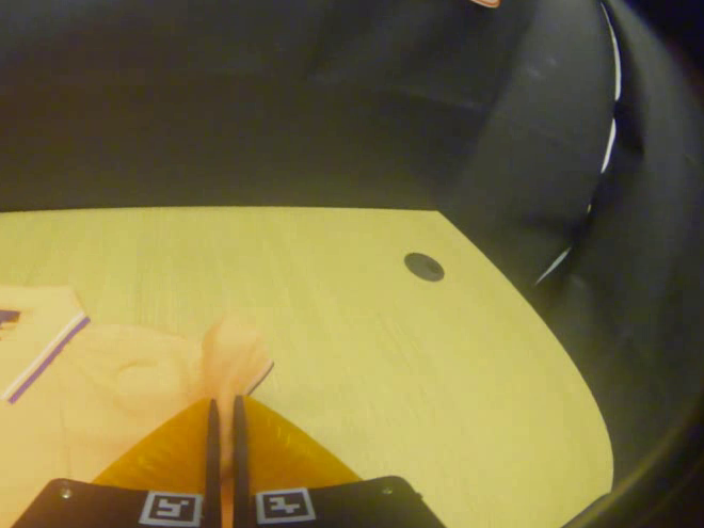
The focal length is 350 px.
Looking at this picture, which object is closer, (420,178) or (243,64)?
(243,64)

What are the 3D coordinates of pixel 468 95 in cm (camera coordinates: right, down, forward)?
(19.2, -25.7, 41.5)

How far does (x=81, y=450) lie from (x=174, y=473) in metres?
0.128

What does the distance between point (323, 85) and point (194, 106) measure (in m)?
0.142

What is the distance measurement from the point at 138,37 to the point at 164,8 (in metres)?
0.044

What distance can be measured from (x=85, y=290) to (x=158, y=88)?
0.234 metres

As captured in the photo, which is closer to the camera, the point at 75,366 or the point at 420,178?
the point at 75,366

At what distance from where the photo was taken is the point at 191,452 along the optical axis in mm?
85

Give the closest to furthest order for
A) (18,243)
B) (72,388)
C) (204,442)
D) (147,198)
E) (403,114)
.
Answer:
(204,442) → (72,388) → (18,243) → (147,198) → (403,114)

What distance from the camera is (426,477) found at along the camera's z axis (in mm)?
198

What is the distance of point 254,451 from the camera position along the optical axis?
0.093m

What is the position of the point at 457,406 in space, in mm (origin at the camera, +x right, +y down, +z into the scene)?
(100, 131, 258)

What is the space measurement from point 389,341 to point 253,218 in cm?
22.6

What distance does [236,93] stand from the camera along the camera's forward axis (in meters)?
0.294

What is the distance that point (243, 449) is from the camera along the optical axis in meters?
0.093

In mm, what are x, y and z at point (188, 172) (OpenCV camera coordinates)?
(-176, -119, 335)

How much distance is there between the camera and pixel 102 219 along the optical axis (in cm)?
30.0

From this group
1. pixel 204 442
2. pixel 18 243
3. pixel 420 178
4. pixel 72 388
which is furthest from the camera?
pixel 420 178

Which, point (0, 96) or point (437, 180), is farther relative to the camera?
point (437, 180)

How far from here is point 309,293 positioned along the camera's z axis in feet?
1.027

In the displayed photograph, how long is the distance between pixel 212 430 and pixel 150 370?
0.128 metres

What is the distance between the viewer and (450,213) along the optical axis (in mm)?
571

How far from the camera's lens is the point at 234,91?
29.0 centimetres
